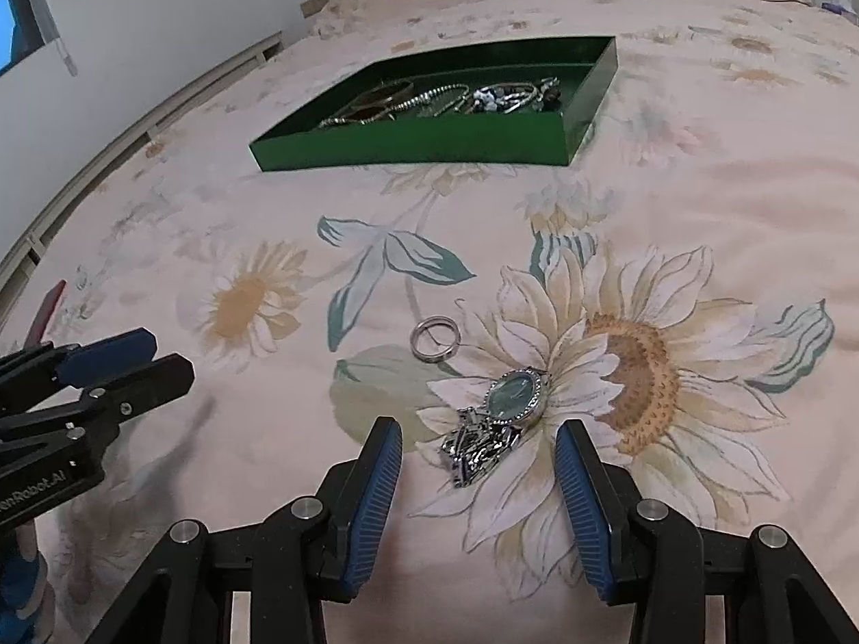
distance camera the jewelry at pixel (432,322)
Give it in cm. The camera is 17.5 centimetres from the jewelry at pixel (432,322).
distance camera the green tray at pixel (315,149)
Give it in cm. The camera is 30.4 centimetres from the green tray at pixel (315,149).
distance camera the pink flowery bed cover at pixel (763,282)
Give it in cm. The camera is 14.3 centimetres from the pink flowery bed cover at pixel (763,282).
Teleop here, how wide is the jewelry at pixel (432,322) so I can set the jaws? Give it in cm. Just about 2.1 centimetres.
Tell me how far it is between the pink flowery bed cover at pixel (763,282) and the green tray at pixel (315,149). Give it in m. It comes to 0.319 metres.
